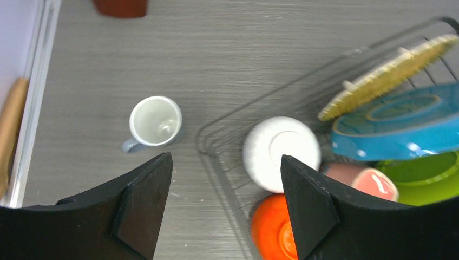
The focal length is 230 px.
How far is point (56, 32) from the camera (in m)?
0.439
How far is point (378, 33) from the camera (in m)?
0.445
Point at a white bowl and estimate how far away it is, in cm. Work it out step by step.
Location: (281, 136)
Endpoints: (248, 173), (311, 131)
Size in pixels = sqrt((311 - 248)^2 + (173 - 131)^2) = 76 px
Physical size: about 10.6 cm
Depth = focal length * physical size / size in pixels = 230 * 10.6 / 76 = 32.1 cm
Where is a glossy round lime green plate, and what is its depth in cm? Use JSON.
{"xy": [424, 177], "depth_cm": 29.3}
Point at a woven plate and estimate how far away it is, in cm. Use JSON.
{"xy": [376, 82], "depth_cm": 27.3}
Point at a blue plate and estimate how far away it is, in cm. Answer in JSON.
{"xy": [402, 127], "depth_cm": 24.7}
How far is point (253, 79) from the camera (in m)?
0.423
